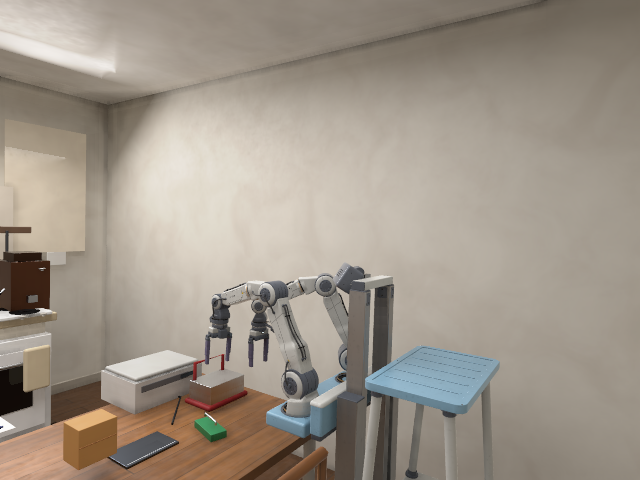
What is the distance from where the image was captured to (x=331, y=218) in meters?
2.754

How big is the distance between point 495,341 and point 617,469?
2.413ft

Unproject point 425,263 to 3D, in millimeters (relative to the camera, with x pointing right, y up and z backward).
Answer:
(605, -135, -2407)

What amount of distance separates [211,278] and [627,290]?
8.920ft

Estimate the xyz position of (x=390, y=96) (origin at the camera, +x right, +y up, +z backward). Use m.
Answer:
(0.422, 0.860, -2.513)

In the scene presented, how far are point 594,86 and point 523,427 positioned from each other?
169.5cm

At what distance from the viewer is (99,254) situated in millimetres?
4184

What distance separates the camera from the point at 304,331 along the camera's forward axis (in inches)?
113.65

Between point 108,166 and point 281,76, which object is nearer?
point 281,76

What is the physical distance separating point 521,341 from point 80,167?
3.911 metres

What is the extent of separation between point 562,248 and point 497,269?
12.43 inches

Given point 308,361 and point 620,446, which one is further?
point 620,446

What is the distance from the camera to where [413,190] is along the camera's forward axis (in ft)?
8.009

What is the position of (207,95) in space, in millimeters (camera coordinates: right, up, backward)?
(-910, 1169, -3393)

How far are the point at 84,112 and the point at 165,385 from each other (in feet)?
10.317

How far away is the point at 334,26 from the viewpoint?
2.391 meters

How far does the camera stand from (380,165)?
2555 mm

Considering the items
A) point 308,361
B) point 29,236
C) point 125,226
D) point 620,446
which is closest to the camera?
point 308,361

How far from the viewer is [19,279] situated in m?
2.949

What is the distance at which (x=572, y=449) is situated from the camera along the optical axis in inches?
79.37

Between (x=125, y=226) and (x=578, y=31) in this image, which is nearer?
(x=578, y=31)

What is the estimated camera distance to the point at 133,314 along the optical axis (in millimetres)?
3996

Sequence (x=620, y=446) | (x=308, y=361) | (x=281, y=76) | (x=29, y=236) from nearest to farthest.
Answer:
(x=308, y=361)
(x=620, y=446)
(x=281, y=76)
(x=29, y=236)
